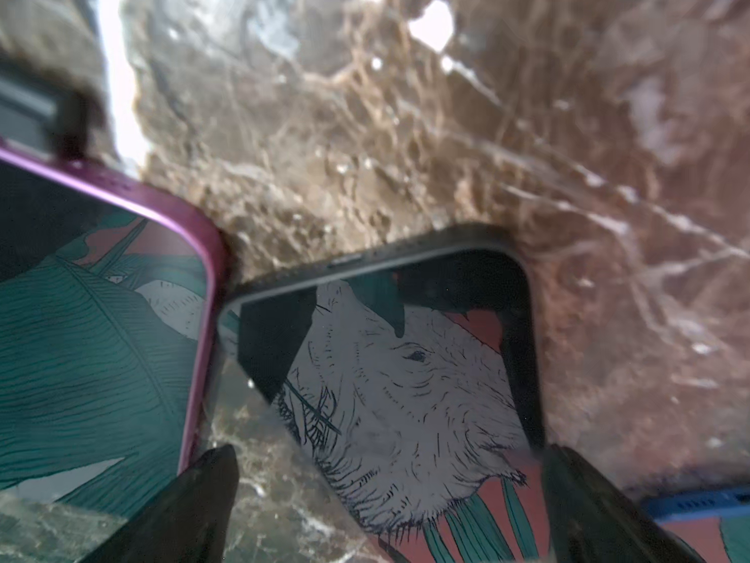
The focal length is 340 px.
Centering the tool tip on the purple-edged phone near (34, 323) calls for a sideways translation of 0.09 m to the left.
The straight-line distance between the gripper tips and the blue-edged phone near (745, 502) is 0.12 m.
The plug near (17, 96) lies roughly 0.11 m from the fingertips.
